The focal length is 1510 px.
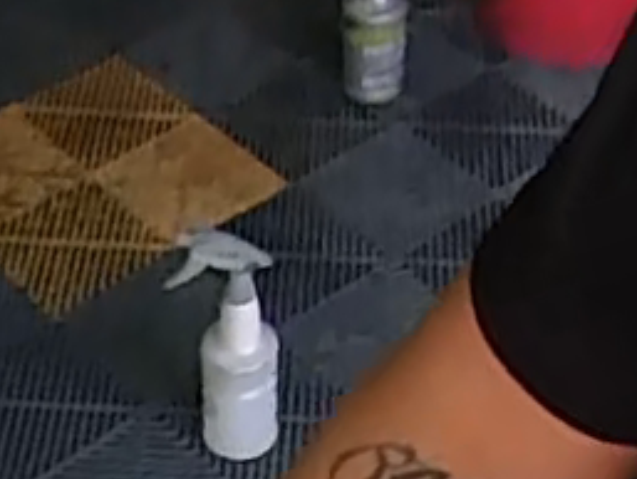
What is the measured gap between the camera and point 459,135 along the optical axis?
228.7 centimetres

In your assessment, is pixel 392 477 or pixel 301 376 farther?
pixel 301 376

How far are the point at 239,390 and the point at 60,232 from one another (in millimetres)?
523

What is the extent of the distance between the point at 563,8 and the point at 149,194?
2.284 ft

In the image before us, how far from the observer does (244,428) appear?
1.768m

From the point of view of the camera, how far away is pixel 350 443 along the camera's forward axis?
0.397 meters

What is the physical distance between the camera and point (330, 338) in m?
1.948

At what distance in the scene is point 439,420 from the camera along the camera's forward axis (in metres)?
0.391

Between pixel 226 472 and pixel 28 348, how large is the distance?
14.35 inches

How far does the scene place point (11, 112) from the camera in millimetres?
2336

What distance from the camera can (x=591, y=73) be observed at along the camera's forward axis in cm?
242.0

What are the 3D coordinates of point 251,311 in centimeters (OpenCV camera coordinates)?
(-7.5, 8.1, 168.9)

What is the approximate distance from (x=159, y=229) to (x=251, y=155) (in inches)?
8.04

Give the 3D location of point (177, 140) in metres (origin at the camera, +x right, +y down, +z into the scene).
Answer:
(-0.210, -0.147, 2.243)

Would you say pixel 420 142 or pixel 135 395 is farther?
pixel 420 142

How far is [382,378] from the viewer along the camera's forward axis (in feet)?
1.314

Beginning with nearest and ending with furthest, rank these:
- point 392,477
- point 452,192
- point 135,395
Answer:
point 392,477 → point 135,395 → point 452,192

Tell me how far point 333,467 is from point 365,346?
156.6 cm

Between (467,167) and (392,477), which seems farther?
(467,167)

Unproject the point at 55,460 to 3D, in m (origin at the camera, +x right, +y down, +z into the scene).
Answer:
(-0.320, 0.269, 1.815)

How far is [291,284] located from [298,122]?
1.138 ft

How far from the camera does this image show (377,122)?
2.316m

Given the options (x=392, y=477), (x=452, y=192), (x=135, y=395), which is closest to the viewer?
(x=392, y=477)
